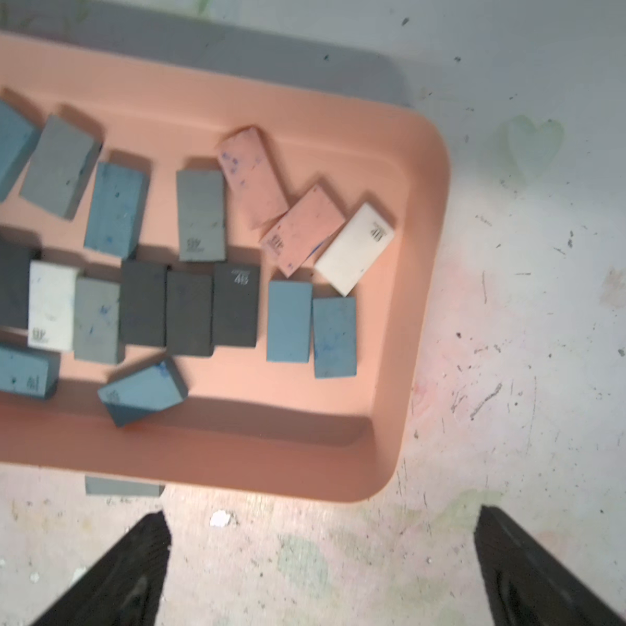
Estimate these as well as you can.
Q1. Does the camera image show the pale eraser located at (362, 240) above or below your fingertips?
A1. Above.

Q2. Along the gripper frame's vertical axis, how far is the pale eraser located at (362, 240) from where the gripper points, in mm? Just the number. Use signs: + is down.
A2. -37

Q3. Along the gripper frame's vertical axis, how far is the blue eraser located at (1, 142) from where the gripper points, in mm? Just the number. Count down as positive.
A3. -84

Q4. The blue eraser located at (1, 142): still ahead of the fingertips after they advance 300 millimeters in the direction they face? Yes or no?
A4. No.

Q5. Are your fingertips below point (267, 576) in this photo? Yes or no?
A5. No.

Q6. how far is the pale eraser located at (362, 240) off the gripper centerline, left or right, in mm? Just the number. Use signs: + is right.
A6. +27

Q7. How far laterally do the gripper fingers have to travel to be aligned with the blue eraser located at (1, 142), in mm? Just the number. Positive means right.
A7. -165

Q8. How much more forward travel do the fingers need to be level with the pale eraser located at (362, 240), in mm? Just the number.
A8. 136

